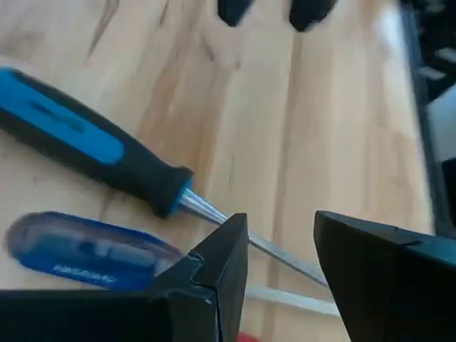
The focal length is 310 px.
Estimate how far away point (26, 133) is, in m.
0.158
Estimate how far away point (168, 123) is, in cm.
21.5
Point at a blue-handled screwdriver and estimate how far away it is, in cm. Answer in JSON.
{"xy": [43, 117], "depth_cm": 15.5}
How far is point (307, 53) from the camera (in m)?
0.298
